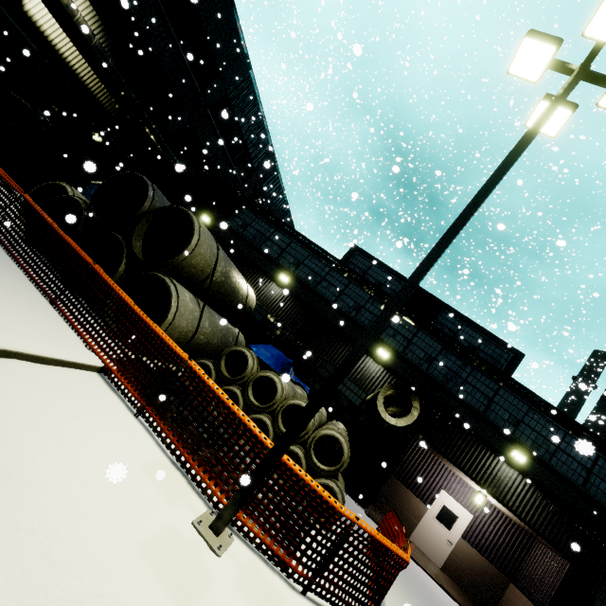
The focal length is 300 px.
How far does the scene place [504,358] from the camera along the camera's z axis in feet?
51.7

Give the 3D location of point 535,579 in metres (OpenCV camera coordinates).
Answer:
(8.53, 10.13, 11.12)

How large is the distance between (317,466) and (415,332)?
851 centimetres

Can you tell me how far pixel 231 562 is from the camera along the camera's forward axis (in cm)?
373

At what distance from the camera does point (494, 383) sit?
12680 millimetres

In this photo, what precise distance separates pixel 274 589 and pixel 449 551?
12.6 metres

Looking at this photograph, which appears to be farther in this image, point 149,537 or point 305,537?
point 305,537

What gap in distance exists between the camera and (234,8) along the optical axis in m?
16.9

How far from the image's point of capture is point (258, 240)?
16.5 meters

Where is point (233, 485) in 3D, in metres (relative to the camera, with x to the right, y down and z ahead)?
(-1.01, 2.66, 4.41)

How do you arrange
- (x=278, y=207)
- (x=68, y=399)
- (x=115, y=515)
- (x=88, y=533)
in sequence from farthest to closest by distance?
(x=278, y=207), (x=68, y=399), (x=115, y=515), (x=88, y=533)

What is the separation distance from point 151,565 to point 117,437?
1.81 meters

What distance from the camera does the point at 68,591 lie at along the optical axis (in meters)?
2.26

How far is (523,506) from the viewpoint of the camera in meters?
11.1

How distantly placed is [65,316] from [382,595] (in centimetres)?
720

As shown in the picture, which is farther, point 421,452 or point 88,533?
point 421,452

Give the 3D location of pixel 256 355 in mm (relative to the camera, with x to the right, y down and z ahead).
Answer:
(-1366, 1531, 8828)

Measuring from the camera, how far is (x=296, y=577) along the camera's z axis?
4.52 meters

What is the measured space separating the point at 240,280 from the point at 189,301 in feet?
10.8

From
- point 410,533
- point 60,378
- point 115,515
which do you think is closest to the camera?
point 115,515

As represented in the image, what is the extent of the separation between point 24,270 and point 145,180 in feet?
13.8

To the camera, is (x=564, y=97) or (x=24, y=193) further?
(x=24, y=193)

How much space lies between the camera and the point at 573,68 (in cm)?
568
